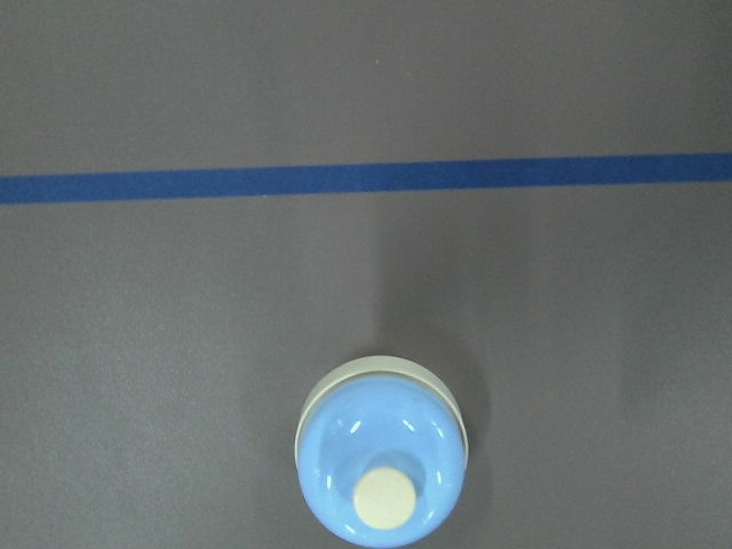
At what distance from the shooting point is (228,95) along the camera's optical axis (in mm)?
202

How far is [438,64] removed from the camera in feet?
0.653

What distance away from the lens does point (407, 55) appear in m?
0.199

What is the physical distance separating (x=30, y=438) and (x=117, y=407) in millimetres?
41

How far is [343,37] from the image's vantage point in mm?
198

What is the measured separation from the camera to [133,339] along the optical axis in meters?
0.218

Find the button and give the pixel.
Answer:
[384, 498]

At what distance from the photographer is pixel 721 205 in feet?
0.675

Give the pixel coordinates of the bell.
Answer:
[382, 462]

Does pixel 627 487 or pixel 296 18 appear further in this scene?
pixel 627 487

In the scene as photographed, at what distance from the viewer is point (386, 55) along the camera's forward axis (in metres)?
0.199

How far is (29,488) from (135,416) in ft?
0.196

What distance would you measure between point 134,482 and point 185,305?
82 mm

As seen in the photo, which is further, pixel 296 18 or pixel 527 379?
pixel 527 379

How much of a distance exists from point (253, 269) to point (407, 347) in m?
0.070

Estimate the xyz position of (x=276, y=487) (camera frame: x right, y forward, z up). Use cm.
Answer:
(-3.9, 22.8, -9.1)

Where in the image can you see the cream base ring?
[378, 365]

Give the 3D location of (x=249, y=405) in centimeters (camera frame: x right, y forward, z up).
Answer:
(-4.9, 22.2, -5.4)

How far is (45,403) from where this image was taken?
22.3cm
